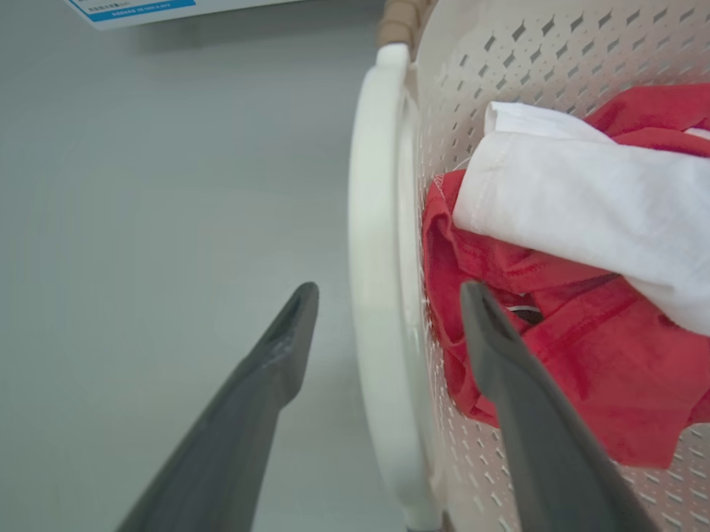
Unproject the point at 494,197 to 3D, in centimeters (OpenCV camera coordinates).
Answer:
(5.1, -2.5, 13.0)

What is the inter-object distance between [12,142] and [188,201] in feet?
0.477

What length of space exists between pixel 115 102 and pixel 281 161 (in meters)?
0.133

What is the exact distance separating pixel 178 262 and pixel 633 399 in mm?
269

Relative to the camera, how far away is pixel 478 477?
5.66 inches

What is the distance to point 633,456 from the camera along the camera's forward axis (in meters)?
0.137

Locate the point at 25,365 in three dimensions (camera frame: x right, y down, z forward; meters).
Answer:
(-0.225, 0.068, 0.255)

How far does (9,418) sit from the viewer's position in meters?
0.250

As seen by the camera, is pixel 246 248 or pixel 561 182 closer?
pixel 561 182

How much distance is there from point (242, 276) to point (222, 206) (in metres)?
0.052

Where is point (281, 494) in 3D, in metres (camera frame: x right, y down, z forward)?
(-0.048, 0.148, 0.231)

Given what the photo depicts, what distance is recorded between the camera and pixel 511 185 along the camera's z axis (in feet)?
0.415

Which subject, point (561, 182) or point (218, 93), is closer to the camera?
point (561, 182)

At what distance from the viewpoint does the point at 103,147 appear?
27.5cm

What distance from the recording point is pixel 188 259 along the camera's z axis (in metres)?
0.260

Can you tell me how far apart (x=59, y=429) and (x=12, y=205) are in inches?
6.46

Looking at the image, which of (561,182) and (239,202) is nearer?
(561,182)

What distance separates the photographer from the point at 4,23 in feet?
0.956

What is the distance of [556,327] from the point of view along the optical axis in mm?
135

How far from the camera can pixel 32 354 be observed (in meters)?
0.256

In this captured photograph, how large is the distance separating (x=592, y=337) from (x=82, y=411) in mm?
306
